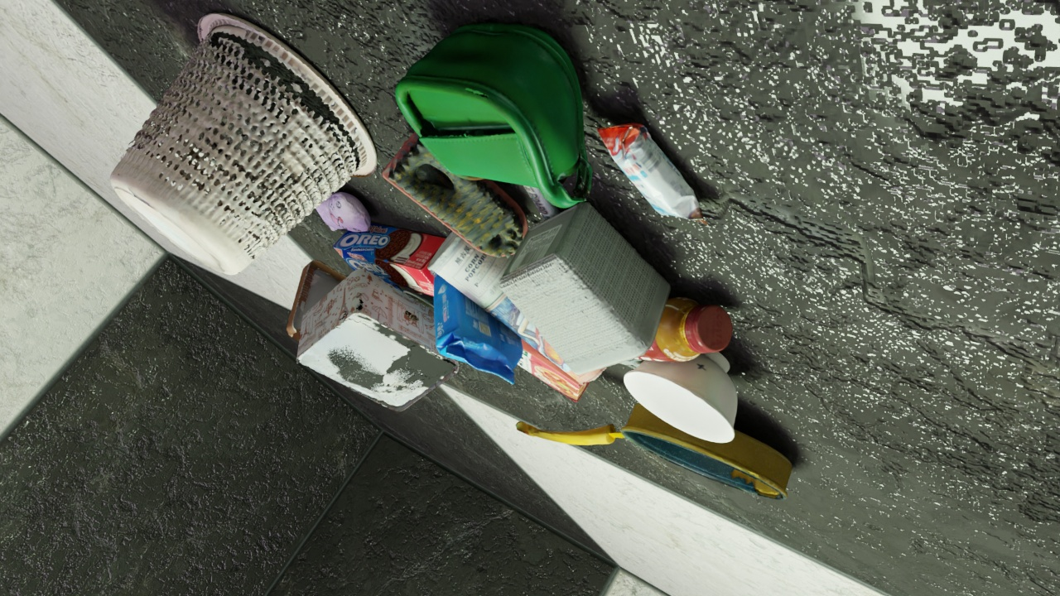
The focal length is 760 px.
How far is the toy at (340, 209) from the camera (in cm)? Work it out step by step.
Edge pixels: (315, 210), (367, 210)
Physical size parallel to the image plane: about 6.7 cm
Apparent size = 367 - 315 = 52 px
Depth = focal length * physical size / apparent size = 760 * 6.7 / 52 = 97.9 cm
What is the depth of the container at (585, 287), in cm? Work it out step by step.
Edge pixels: (528, 232), (646, 352)
Physical size parallel to the image plane: about 14.4 cm
Apparent size = sqrt((646 - 528)^2 + (352 - 232)^2) = 168 px
Depth = focal length * physical size / apparent size = 760 * 14.4 / 168 = 65.1 cm
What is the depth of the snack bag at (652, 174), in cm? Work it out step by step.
Edge pixels: (625, 124), (702, 222)
Physical size parallel to the image plane: about 8.6 cm
Apparent size = sqrt((702 - 625)^2 + (222 - 124)^2) = 125 px
Depth = focal length * physical size / apparent size = 760 * 8.6 / 125 = 52.3 cm
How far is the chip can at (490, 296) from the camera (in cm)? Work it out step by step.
Edge pixels: (438, 248), (602, 371)
Physical size parallel to the image plane: about 22.1 cm
Apparent size = sqrt((602 - 438)^2 + (371 - 248)^2) = 205 px
Depth = focal length * physical size / apparent size = 760 * 22.1 / 205 = 81.9 cm
